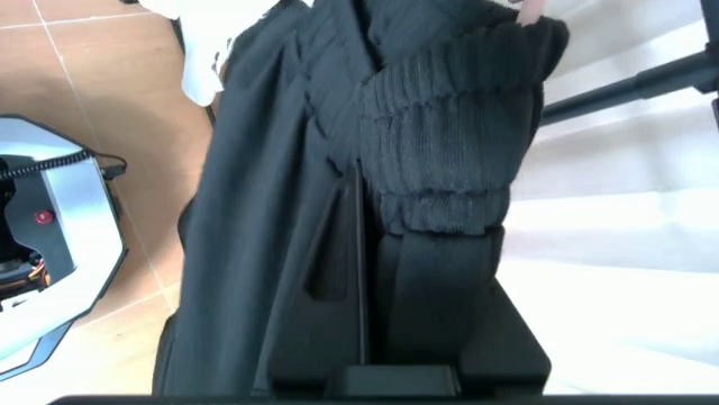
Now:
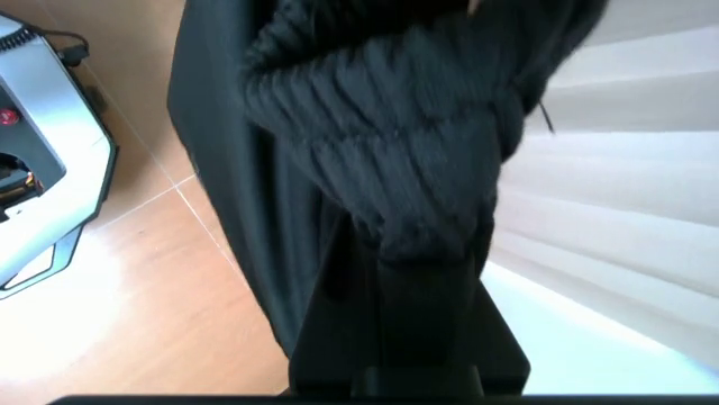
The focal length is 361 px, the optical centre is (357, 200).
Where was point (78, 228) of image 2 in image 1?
[68, 324]
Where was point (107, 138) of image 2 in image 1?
[121, 241]
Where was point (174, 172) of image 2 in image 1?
[165, 277]
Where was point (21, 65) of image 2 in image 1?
[71, 178]
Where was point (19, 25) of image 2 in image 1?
[80, 148]
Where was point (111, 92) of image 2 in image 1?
[128, 202]
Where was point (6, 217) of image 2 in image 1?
[1, 308]
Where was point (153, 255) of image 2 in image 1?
[124, 361]
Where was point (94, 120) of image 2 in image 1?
[116, 225]
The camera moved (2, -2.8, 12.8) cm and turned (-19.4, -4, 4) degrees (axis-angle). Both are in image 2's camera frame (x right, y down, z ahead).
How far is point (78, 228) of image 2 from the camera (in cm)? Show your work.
Same point in image 1: (68, 324)
Lens distortion: small
Without the rotation = (68, 324) rotated by (19.4, 4, -4) degrees = (127, 211)
Disparity in x = 127 - 78 = 49 px
Pixels from centre = 127 - 357 = -230 px
Depth = (focal length * move right - pixels from centre * move ahead) / disparity = (361 * 2 - (-230) * 12.8) / 49 = (722 - (-2944)) / 49 = 3666 / 49 = 74.8 cm
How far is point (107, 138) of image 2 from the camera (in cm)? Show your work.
Same point in image 1: (121, 241)
Lens distortion: small
Without the rotation = (121, 241) rotated by (19.4, 4, -4) degrees = (152, 133)
Disparity in x = 152 - 107 = 45 px
Pixels from centre = 152 - 357 = -205 px
Depth = (focal length * move right - pixels from centre * move ahead) / disparity = (361 * 2 - (-205) * 12.8) / 45 = (722 - (-2624)) / 45 = 3346 / 45 = 74.4 cm
